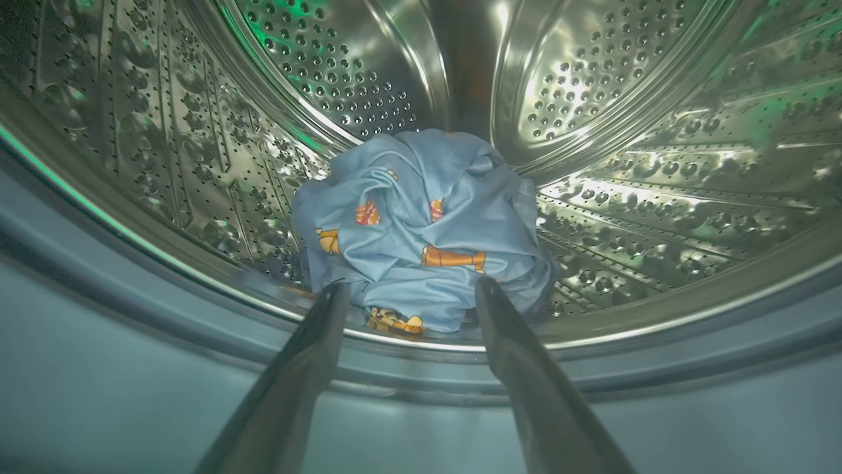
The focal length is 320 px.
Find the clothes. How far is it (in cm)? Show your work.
Pixel: (421, 224)
Opposite edges: (400, 133), (446, 334)
Size in pixels = √((446 − 400)² + (334 − 133)²) = 206 px
Physical size ≈ 12.0 cm
Distance = focal length × physical size ÷ size in pixels = 320 × 12.0 ÷ 206 = 18.6 cm
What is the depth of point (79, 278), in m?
0.107
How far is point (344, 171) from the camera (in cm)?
17.9
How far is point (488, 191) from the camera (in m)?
0.192
